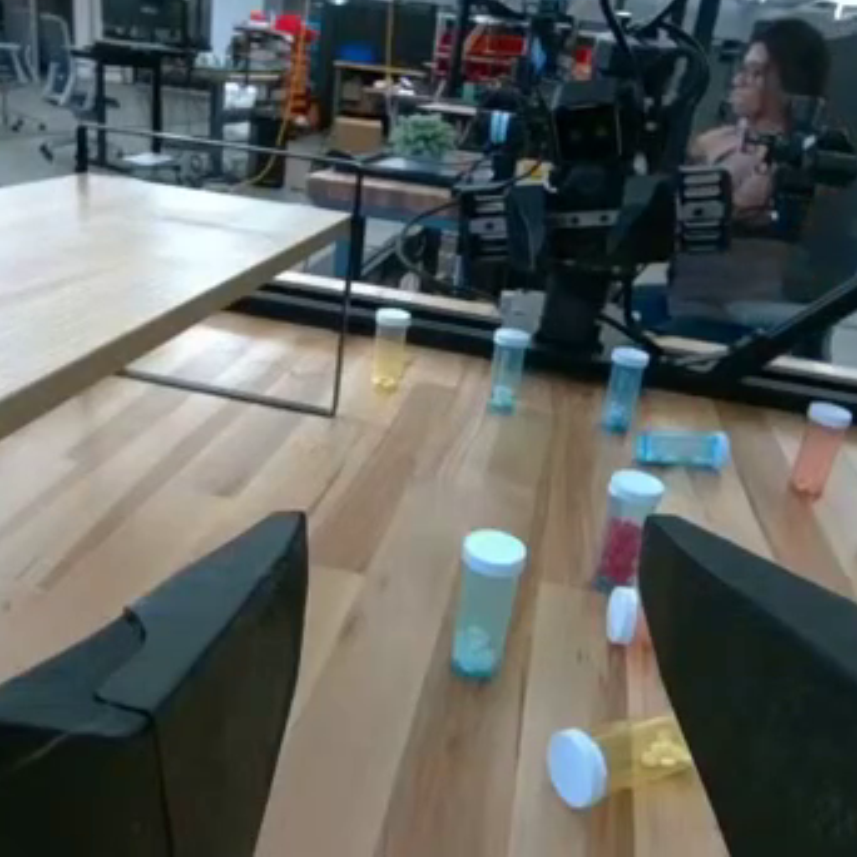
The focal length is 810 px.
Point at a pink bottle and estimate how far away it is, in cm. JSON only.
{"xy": [825, 417], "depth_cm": 54.8}
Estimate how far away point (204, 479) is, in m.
0.48
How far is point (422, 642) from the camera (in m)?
0.37
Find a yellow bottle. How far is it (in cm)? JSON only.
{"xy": [625, 755], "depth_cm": 31.9}
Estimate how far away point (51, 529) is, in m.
0.42
